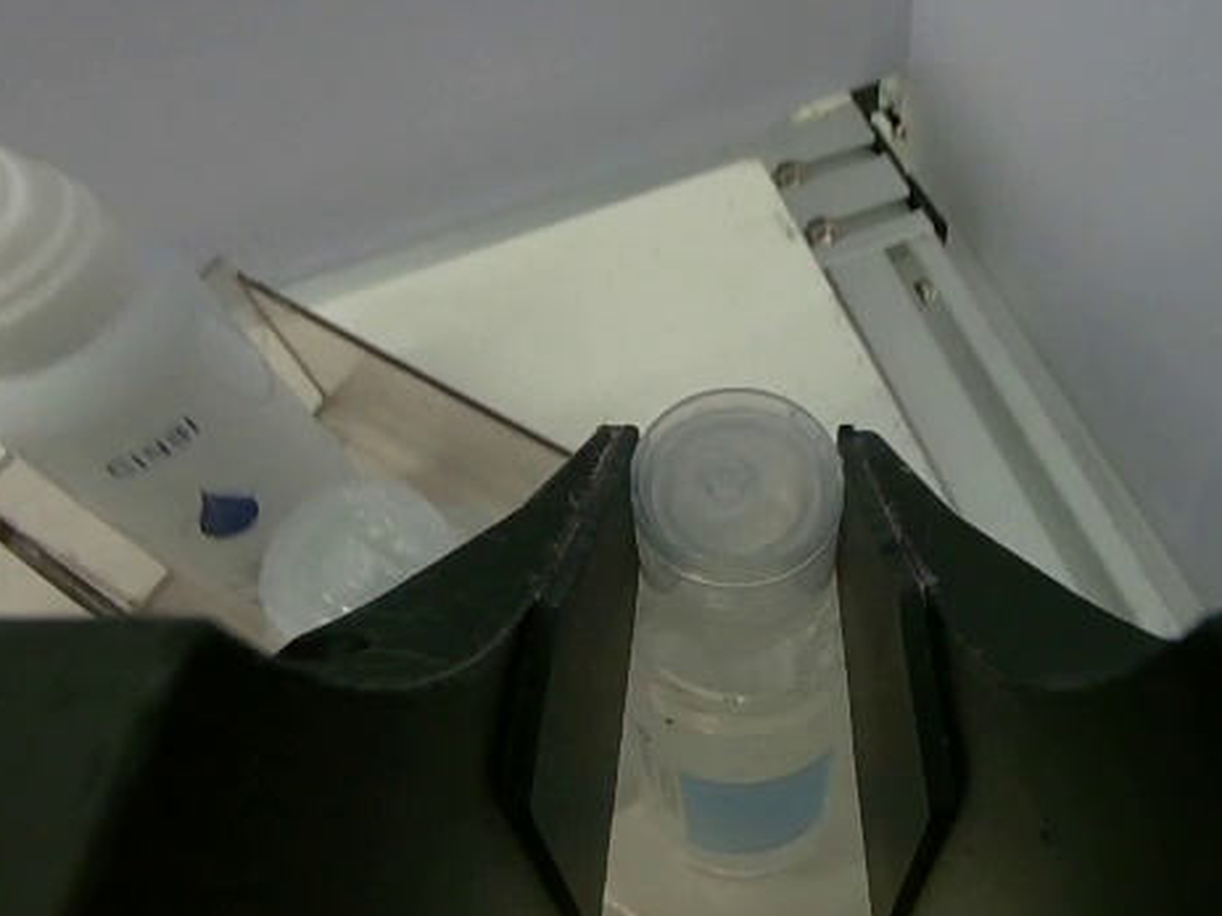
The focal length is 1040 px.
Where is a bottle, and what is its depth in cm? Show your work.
Position in the image: (85, 349)
Endpoints: (19, 455), (167, 253)
Span in the image = sqrt((167 - 19)**2 + (455 - 253)**2) = 250 px
True span ~ 4.2 cm
Distance = focal length * true span / span in the image = 1040 * 4.2 / 250 = 17.5 cm
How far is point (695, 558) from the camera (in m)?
0.12
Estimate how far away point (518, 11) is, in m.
0.32
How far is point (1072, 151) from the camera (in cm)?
29.0
